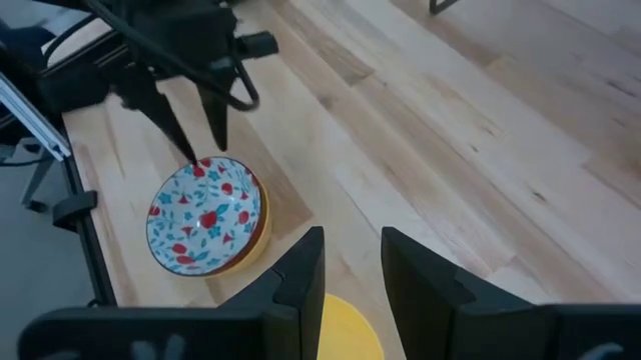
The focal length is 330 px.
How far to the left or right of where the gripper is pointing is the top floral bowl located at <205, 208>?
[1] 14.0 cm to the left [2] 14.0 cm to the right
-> 1
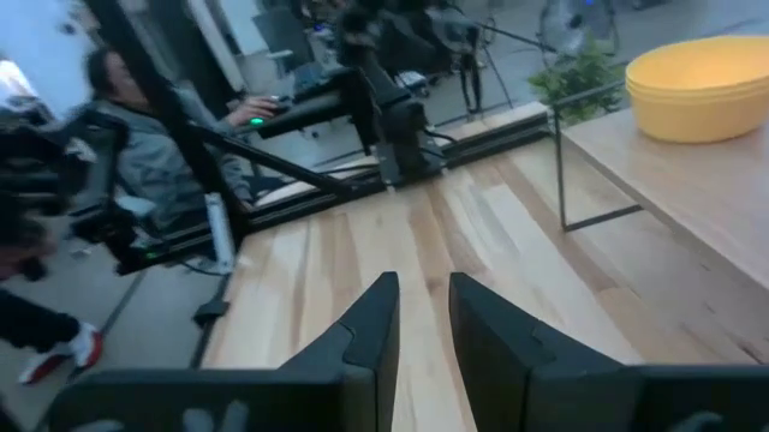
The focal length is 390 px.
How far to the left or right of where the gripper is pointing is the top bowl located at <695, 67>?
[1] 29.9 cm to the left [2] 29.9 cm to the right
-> 2
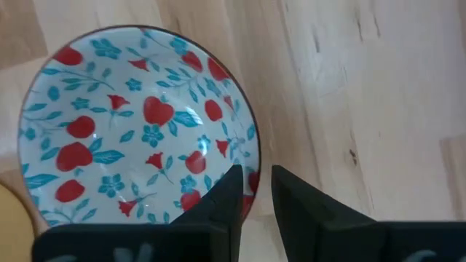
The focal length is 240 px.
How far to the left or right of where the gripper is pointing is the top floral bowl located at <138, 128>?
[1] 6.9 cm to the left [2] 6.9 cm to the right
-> 1
